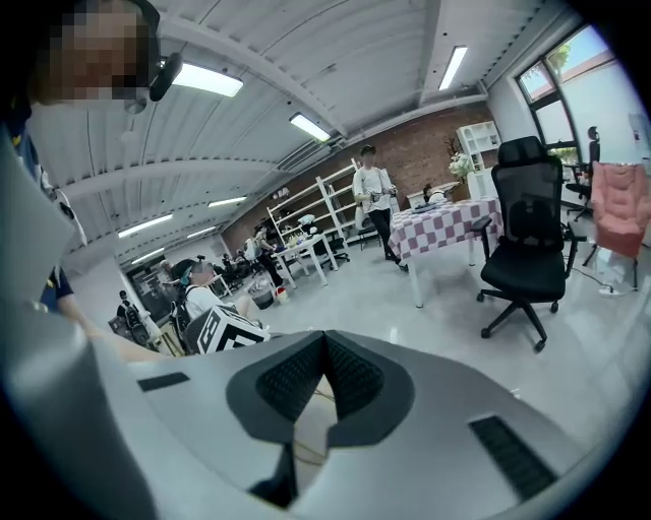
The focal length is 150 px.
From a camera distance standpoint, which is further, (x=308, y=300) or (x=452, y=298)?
(x=308, y=300)

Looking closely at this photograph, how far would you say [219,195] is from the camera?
3.991 m

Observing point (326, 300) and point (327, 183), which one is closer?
point (326, 300)

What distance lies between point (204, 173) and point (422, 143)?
5.205 metres

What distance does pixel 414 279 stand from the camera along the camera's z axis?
1.207 metres

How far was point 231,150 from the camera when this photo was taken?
2.385 m

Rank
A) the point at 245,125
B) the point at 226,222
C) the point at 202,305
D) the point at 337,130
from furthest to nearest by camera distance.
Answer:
the point at 226,222, the point at 337,130, the point at 245,125, the point at 202,305

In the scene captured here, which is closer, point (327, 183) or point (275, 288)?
point (275, 288)

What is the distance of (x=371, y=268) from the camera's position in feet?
8.143

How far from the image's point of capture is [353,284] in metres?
2.235

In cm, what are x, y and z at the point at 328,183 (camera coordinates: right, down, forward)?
(8.4, -200.1, 400.2)

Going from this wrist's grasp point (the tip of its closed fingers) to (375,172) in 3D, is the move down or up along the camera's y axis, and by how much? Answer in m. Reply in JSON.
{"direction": "up", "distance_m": 1.232}

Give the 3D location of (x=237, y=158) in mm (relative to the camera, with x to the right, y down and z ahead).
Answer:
(-1933, -2140, 2786)

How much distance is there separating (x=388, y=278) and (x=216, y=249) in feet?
20.910

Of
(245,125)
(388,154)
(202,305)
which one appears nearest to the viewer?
(202,305)

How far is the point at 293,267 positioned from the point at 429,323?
3974mm

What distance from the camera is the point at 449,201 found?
1120 millimetres

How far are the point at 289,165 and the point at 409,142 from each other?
10.844 feet

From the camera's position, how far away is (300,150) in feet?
11.375

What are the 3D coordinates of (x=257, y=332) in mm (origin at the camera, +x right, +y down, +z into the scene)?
(-96, 111, 196)

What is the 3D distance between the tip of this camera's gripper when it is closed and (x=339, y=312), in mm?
1797

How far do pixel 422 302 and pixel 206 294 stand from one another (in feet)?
6.298

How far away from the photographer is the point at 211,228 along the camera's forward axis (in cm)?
508.4

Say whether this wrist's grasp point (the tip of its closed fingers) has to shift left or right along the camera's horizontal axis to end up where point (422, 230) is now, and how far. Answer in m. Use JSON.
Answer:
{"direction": "right", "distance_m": 0.718}

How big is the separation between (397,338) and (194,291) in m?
1.667

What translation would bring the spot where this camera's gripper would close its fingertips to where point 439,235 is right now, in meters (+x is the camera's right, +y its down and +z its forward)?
(0.844, -0.202, 0.853)

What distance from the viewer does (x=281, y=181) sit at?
16.254 feet
